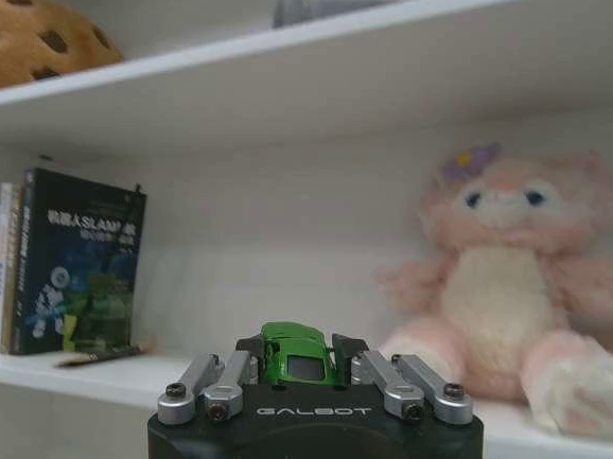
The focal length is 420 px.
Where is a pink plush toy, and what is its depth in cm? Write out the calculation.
Position in the image: (511, 223)
Endpoints: (502, 399), (506, 158)
Span in the image = √((506 - 502)² + (399 - 158)²) = 241 px
Physical span ≈ 24.1 cm
Distance = focal length · physical span / span in the image = 420 · 24.1 / 241 = 42.0 cm
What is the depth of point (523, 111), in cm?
49.9
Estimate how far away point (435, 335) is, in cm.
37.3
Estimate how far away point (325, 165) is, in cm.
60.2
